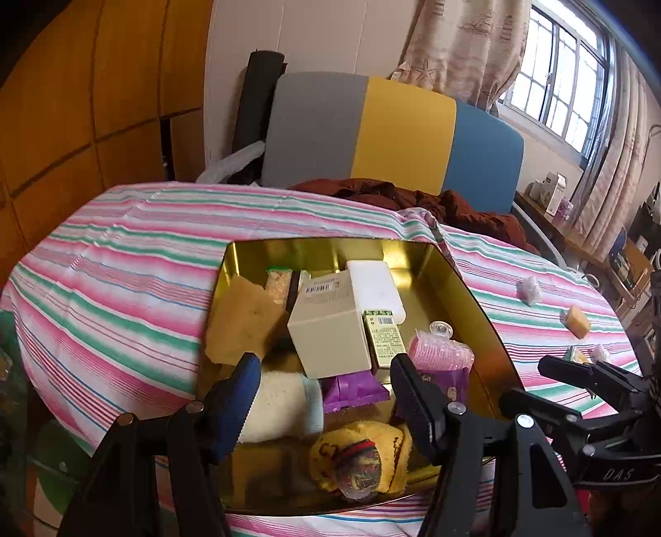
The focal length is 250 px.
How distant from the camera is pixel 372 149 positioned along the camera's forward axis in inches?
34.43

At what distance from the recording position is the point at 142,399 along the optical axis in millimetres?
179

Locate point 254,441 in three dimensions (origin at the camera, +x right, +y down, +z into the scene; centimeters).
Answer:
(-5.0, 10.9, 15.2)

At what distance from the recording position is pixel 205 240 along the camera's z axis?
36.8 cm

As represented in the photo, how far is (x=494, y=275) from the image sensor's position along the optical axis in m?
0.399

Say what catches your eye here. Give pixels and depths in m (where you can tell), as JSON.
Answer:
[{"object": "yellow sponge", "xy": [244, 318], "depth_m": 0.188}, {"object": "small yellow block", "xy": [577, 321]}]

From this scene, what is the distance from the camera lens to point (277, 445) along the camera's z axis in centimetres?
17.7

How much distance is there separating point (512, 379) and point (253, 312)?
0.248 metres

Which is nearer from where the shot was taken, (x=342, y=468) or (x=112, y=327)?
(x=342, y=468)

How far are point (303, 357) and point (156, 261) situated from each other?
0.291 m

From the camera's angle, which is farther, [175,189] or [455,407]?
[175,189]

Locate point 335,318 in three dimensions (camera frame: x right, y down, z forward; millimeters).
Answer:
(7, 20, 166)

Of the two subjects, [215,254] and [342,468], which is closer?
[342,468]

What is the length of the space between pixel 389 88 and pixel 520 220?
773 mm

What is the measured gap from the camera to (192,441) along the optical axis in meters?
0.059

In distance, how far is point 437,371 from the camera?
0.657 feet

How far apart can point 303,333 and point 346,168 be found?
921 mm

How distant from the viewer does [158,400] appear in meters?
0.184
